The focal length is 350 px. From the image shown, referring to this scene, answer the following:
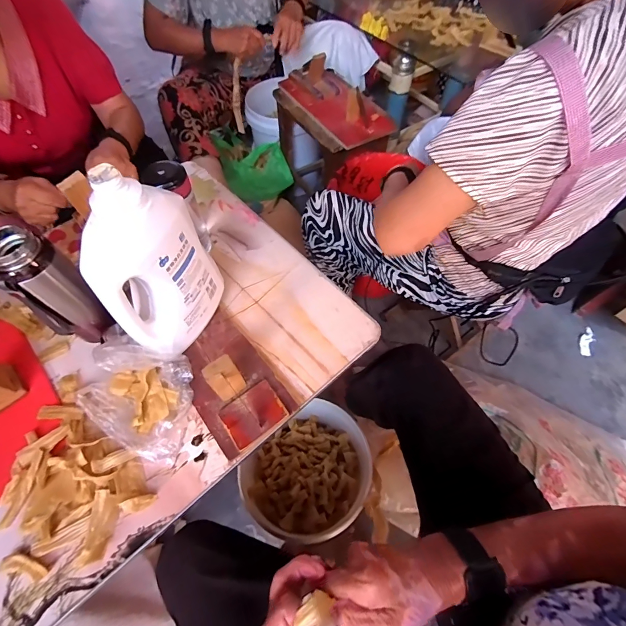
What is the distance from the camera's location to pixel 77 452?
18.25 inches

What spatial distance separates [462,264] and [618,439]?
695 millimetres

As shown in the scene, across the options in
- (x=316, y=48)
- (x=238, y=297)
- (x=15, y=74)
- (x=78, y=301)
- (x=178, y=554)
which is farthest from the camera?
(x=316, y=48)

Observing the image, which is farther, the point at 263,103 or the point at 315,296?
the point at 263,103

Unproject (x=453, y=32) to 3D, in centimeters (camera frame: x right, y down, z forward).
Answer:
(45.7, -91.3, 112.4)

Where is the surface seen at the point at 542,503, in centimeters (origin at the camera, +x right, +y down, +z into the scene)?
(31.1, 25.8, 46.8)

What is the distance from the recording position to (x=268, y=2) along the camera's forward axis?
113.0cm

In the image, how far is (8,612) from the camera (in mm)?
407

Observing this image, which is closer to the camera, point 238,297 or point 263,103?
point 238,297

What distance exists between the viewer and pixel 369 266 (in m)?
0.807

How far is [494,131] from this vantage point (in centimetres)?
42.6

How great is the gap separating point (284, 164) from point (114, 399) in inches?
38.59

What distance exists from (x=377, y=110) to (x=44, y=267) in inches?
36.98

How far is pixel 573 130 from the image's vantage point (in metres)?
0.401

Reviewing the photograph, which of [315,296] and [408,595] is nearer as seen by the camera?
[408,595]

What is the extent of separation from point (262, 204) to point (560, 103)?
2.836 feet

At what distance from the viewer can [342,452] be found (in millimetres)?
796

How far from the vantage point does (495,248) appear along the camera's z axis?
0.605 m

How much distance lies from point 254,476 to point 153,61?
2.375 metres

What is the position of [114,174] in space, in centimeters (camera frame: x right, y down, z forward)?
(-19.9, -13.9, 34.6)

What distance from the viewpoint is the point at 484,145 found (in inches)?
17.17

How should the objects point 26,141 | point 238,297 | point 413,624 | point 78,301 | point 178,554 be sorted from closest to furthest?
point 413,624, point 178,554, point 78,301, point 238,297, point 26,141

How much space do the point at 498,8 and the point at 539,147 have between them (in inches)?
57.72
